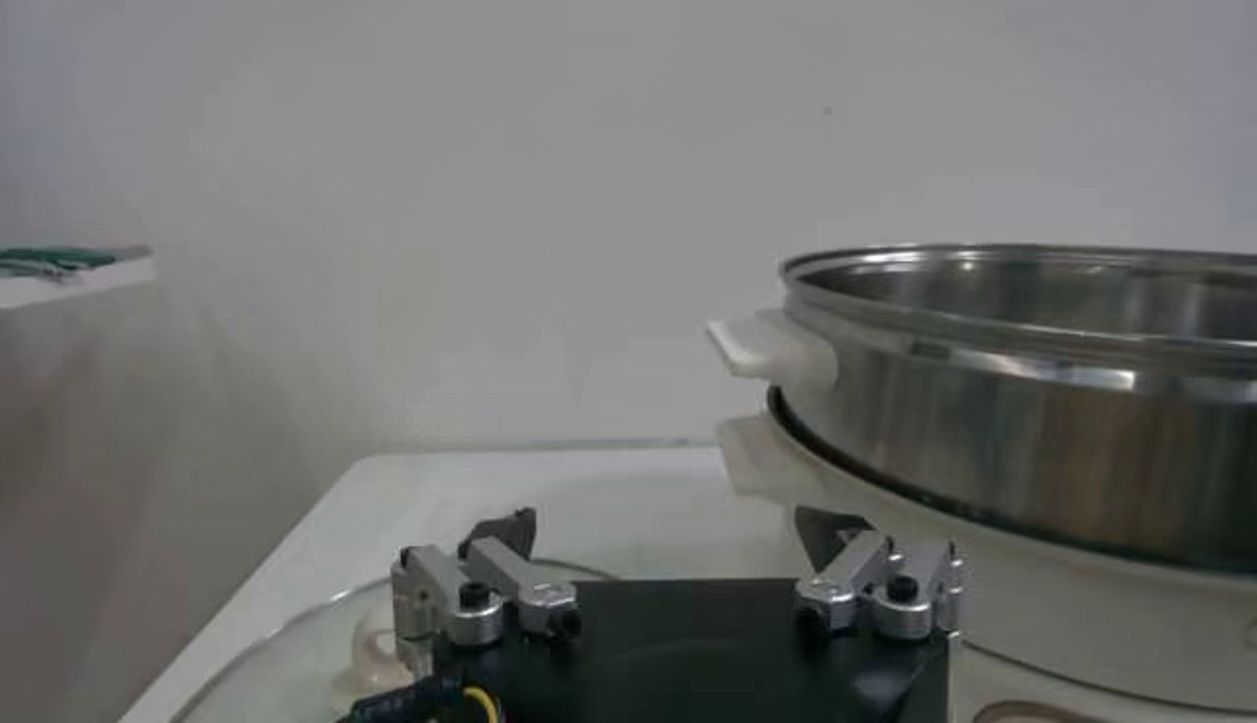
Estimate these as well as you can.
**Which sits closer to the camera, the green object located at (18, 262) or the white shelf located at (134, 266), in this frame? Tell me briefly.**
That would be the green object.

